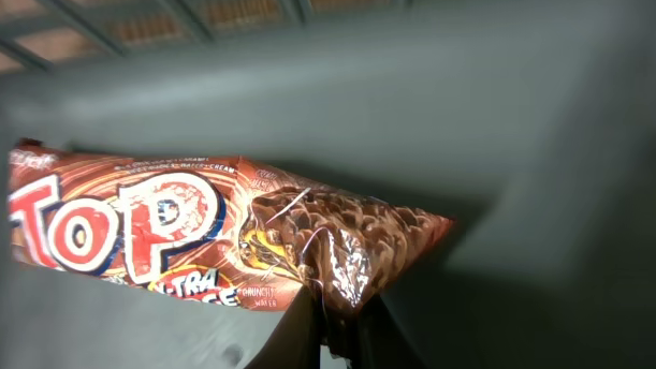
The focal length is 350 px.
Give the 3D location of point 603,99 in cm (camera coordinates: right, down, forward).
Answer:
(8.6, -2.7, 10.7)

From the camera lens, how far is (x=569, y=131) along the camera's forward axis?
10.8 cm

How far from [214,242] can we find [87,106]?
0.098 meters

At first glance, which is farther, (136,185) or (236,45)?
(236,45)

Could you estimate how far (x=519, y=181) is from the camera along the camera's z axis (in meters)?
0.109

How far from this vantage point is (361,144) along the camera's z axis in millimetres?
121

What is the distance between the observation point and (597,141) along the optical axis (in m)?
0.106

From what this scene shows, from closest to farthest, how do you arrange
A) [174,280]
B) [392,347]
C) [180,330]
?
1. [392,347]
2. [174,280]
3. [180,330]

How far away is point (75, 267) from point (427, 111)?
0.129 metres

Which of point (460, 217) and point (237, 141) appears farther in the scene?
point (237, 141)

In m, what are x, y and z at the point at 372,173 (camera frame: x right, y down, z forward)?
(0.015, -0.004, 0.119)

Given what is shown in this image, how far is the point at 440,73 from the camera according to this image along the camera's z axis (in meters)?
0.118

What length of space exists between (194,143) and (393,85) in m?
0.078

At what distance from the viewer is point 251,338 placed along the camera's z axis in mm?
121

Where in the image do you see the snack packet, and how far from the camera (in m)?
[166,229], 0.107 m

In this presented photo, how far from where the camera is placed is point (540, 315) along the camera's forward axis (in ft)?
0.339

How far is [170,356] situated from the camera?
0.410ft

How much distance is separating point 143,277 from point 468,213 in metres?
0.104
